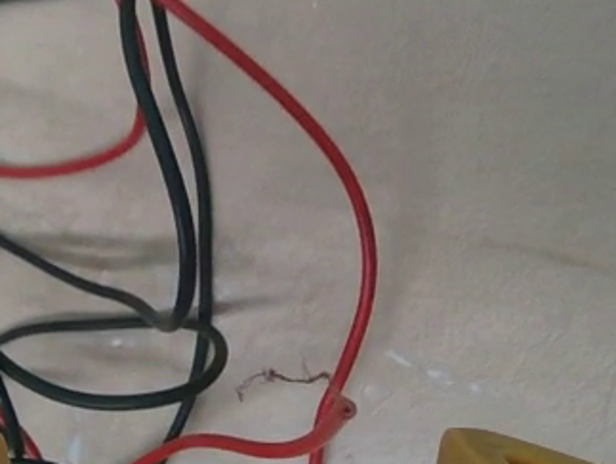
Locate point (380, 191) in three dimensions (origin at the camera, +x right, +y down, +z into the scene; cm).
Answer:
(1.7, -0.9, 17.8)

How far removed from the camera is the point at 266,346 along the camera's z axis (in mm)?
189

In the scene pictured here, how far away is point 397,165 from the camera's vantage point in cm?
17.7

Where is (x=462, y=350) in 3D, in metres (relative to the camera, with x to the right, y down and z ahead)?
(0.034, 0.026, 0.174)

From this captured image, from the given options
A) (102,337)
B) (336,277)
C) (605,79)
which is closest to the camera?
(605,79)

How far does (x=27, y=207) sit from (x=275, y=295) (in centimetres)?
8.1

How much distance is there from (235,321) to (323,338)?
0.023m

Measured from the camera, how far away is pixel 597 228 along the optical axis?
0.164 m

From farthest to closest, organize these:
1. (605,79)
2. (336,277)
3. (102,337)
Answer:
(102,337), (336,277), (605,79)

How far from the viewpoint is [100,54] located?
20.2 centimetres

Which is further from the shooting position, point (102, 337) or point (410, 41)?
point (102, 337)

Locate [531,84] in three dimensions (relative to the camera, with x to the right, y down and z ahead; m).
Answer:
(0.048, -0.032, 0.167)

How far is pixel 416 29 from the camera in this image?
17.4cm

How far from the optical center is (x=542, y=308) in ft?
0.551

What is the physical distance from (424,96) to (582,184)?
0.126ft

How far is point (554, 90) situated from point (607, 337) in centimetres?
5.2

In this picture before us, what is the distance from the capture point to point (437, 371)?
0.576 feet

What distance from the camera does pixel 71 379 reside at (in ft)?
0.685

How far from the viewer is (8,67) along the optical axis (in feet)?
0.698

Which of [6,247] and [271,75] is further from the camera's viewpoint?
[6,247]

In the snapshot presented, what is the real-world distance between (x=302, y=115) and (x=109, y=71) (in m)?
0.059

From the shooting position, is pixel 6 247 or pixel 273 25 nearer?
pixel 273 25

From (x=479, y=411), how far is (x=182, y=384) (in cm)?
7.4
